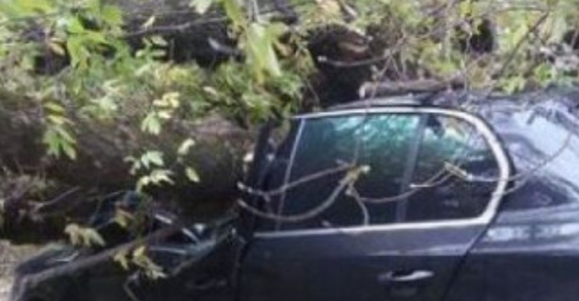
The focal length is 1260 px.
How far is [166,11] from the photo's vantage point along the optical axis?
17.9ft

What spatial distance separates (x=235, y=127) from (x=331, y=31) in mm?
608

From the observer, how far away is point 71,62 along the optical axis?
4823 mm

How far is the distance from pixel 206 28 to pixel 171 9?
0.55 feet

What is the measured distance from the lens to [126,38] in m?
5.26

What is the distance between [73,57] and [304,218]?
121 cm

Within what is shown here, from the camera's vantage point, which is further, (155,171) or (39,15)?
(155,171)

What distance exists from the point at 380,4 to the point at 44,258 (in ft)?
7.63

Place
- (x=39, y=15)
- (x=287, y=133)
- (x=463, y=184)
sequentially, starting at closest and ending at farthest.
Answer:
(x=39, y=15)
(x=463, y=184)
(x=287, y=133)

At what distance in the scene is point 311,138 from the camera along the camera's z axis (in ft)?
17.1

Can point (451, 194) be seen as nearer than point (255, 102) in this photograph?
Yes

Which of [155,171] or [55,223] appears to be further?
[55,223]

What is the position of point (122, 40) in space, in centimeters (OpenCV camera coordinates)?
(-69, -45, 516)

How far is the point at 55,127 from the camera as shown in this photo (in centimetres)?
448

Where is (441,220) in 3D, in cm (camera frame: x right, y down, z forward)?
(54, 25, 450)

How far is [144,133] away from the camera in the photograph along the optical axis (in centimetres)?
517

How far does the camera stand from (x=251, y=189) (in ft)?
17.4

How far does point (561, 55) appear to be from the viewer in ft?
16.0

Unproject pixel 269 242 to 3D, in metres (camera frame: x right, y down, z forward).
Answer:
(-0.08, 0.37, 5.12)

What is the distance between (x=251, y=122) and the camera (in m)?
5.60

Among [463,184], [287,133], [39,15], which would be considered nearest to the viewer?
[39,15]

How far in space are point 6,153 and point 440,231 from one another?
1.58 m

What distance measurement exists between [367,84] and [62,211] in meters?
1.73
